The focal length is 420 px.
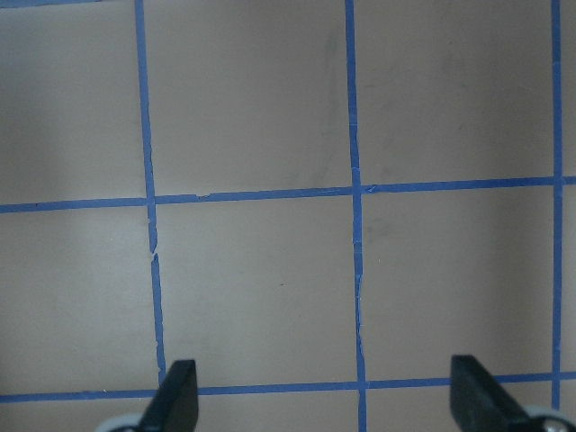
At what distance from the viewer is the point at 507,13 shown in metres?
0.472

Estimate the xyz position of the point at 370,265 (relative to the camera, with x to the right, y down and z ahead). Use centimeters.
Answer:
(9.6, 5.6, 49.5)

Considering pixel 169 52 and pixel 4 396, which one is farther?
pixel 4 396

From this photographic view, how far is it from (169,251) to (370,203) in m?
0.244

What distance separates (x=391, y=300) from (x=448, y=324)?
0.243 feet

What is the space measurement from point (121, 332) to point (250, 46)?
0.372 meters

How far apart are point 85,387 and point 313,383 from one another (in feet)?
0.912

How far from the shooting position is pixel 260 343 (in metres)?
0.503

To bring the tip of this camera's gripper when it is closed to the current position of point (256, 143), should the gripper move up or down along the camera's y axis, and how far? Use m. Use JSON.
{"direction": "up", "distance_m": 0.144}

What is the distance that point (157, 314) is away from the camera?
50.2cm

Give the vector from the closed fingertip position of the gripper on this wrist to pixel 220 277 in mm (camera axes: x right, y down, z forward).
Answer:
(-95, 14, 338)

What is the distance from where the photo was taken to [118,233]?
1.626ft

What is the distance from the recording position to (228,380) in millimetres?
506

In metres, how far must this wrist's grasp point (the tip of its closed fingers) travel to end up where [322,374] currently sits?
0.370

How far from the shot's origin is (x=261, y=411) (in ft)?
1.668

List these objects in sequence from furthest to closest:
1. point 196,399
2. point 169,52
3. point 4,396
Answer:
1. point 4,396
2. point 169,52
3. point 196,399

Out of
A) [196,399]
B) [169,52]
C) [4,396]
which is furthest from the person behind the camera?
[4,396]

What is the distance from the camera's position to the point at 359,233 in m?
0.492

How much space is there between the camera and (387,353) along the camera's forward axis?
502mm

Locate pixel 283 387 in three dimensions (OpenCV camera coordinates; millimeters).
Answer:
(-6, 206, 506)

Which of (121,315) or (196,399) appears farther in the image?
(121,315)

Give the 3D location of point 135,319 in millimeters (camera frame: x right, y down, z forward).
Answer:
(-185, 124, 502)

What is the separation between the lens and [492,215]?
489 millimetres

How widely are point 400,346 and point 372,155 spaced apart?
23.0 centimetres

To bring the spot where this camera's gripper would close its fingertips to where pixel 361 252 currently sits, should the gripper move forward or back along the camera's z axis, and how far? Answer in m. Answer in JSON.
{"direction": "forward", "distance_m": 0.333}

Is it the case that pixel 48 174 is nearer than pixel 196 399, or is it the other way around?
pixel 196 399

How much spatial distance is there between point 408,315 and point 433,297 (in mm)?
37
